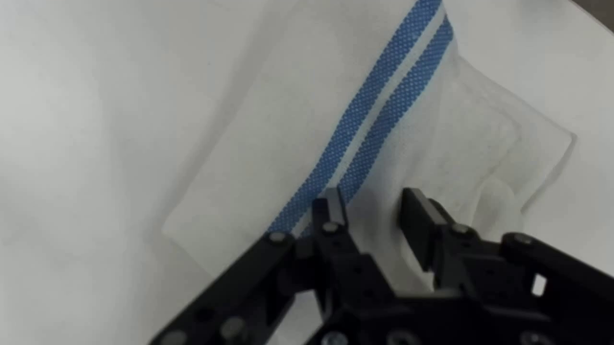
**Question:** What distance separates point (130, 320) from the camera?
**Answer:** 21.1 cm.

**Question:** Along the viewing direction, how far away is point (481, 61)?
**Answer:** 20.9 cm.

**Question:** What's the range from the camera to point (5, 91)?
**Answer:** 19.0 cm.

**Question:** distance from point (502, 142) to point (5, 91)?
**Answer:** 27.2 cm.

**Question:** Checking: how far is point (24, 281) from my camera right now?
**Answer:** 20.3 cm.

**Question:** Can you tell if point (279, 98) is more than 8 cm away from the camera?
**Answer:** Yes.

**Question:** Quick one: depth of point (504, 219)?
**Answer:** 19.9 cm.

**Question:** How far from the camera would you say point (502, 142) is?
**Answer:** 19.6 cm.

